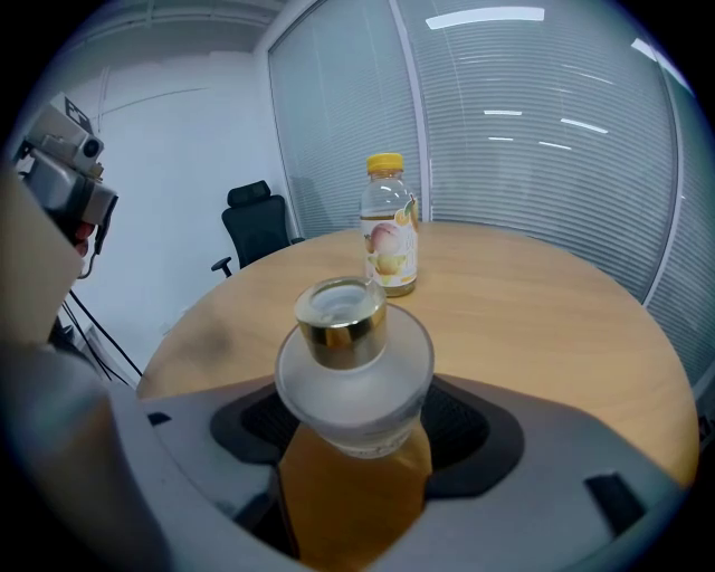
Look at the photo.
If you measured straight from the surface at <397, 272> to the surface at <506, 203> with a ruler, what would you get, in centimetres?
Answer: 63.8 centimetres
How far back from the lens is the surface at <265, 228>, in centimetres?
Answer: 115.6 centimetres
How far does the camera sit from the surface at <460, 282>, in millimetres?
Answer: 236 millimetres
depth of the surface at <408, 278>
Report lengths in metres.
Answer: 0.212 metres
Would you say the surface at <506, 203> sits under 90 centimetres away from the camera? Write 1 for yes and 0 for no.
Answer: 1
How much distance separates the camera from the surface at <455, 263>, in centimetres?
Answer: 29.5 centimetres
